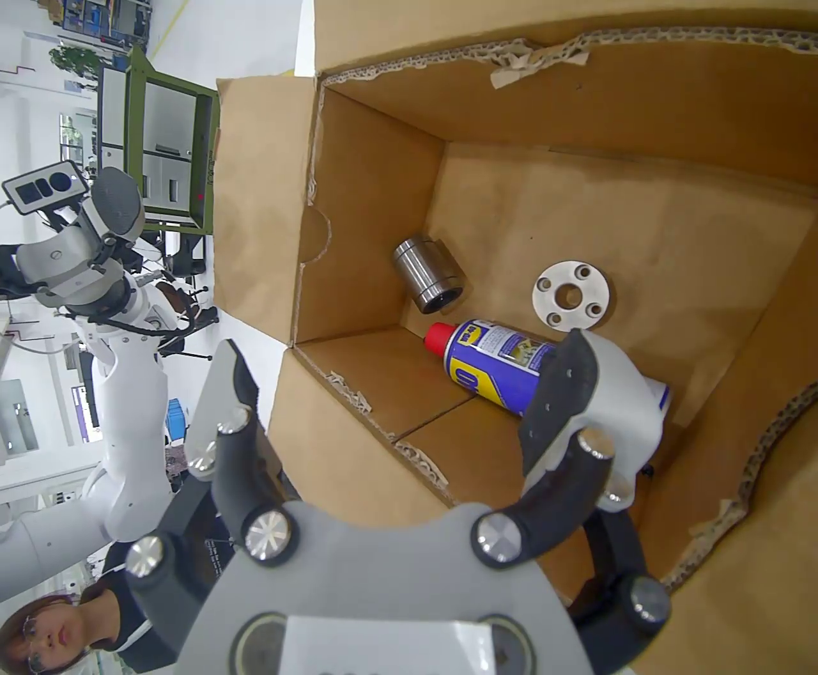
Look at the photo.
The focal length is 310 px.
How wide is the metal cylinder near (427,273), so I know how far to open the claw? ~48mm
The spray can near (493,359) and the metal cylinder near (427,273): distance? ~113mm
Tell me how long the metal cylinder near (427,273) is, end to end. ~81mm
